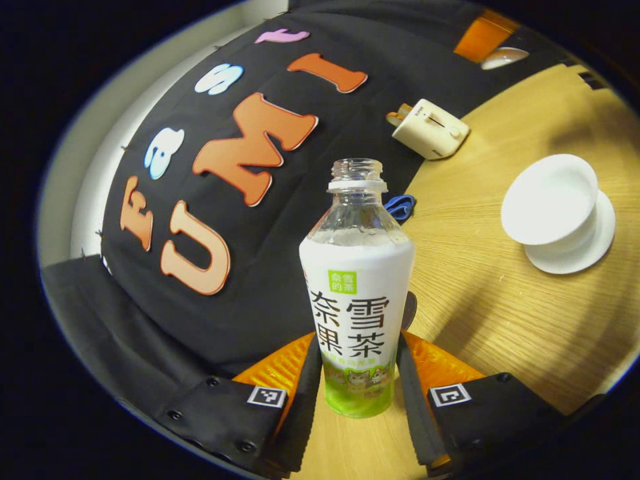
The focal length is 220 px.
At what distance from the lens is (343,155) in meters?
0.637

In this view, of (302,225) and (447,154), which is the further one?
(302,225)

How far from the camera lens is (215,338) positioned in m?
0.669

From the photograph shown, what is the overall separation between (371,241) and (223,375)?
99.3 centimetres

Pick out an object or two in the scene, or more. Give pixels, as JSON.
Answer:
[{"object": "white teacup", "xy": [550, 199]}, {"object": "uncapped water bottle", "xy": [357, 280]}]

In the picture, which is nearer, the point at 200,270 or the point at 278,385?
the point at 278,385

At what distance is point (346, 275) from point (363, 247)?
0.015 m

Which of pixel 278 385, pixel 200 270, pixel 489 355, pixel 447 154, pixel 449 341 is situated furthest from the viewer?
pixel 200 270

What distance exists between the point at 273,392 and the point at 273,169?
2.198ft

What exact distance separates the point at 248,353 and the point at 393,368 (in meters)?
0.782

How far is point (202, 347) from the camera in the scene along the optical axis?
66.7 cm

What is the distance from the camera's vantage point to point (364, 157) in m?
0.632

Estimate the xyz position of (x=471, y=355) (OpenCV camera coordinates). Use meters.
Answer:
(0.136, 0.124, 0.133)

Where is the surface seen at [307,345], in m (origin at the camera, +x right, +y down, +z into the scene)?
(-0.010, 0.074, 0.119)

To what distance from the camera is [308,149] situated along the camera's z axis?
0.636 metres

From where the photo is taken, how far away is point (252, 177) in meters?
0.629

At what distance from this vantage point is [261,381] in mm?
80

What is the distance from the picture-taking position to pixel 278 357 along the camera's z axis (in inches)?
4.13
